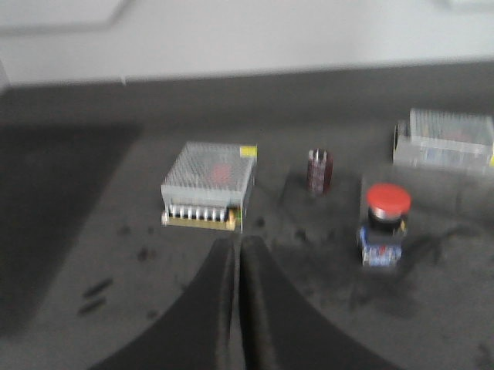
### What's the remaining forward stroke to the maroon capacitor at pixel x=319, y=169?
1) 32.5 centimeters 2) 10.5 centimeters 3) 18.5 centimeters
1

### Sideways move to line up with the maroon capacitor at pixel x=319, y=169, please.
1) 10.4 centimeters left 2) 10.4 centimeters right
2

